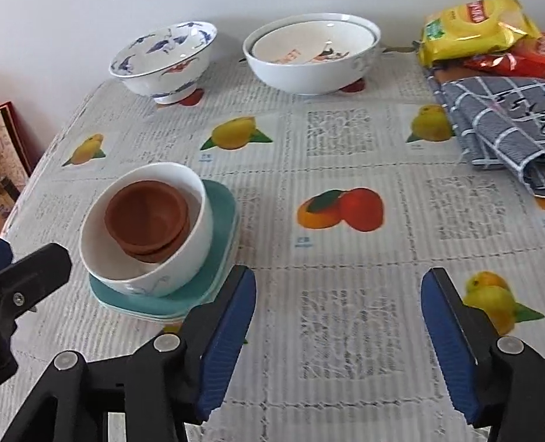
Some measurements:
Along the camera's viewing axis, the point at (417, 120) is 15.9 inches out.
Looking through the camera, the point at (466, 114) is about 13.4 inches away.
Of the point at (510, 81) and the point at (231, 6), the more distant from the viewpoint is the point at (231, 6).
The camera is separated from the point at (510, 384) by 2.4 inches.
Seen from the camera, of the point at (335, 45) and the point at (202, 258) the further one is the point at (335, 45).
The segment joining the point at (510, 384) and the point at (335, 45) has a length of 22.0 inches.
